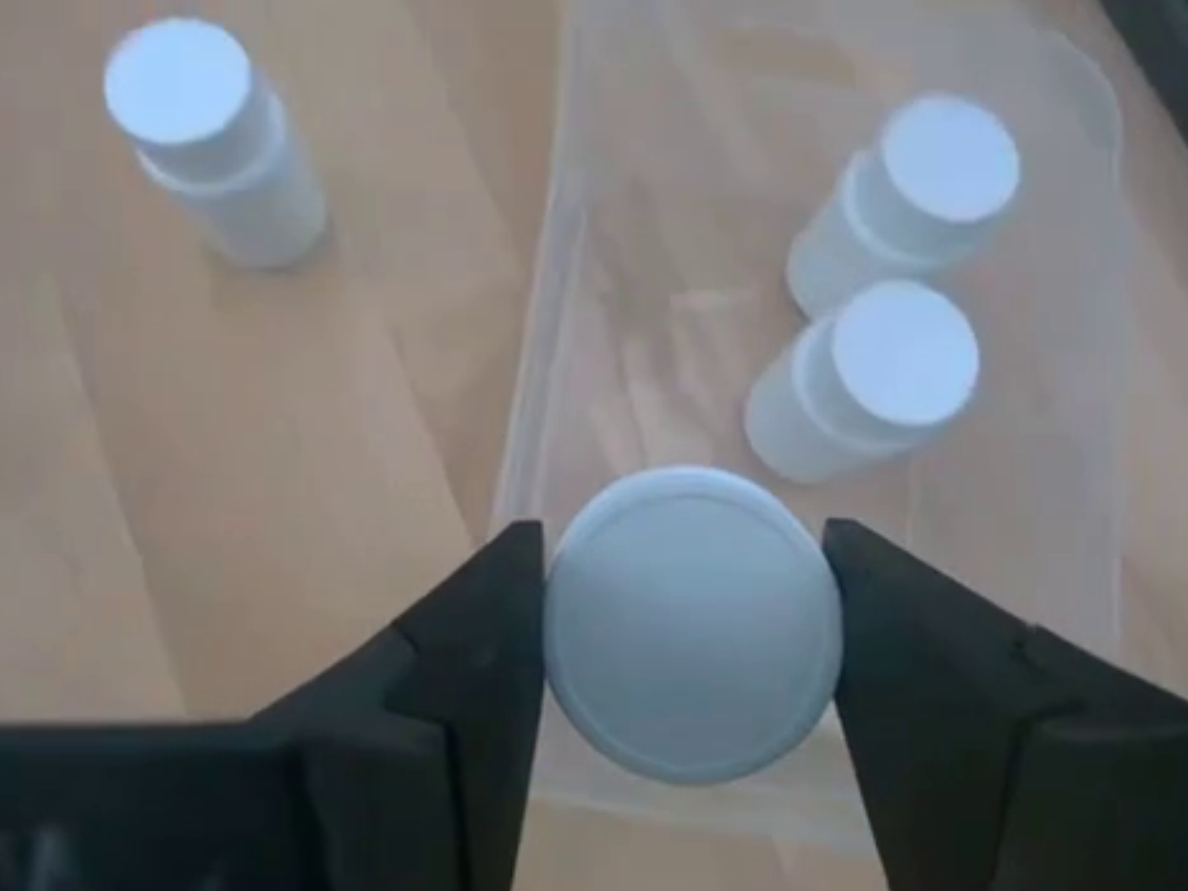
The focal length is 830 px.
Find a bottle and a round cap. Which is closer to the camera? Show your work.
Bottle: at (196, 110), depth ~ 20.0 cm
Round cap: at (694, 613), depth ~ 9.6 cm
Compare the depths: 9.6 < 20.0
Answer: round cap
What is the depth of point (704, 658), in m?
0.096
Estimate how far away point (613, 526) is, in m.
0.098
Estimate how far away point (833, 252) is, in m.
0.235
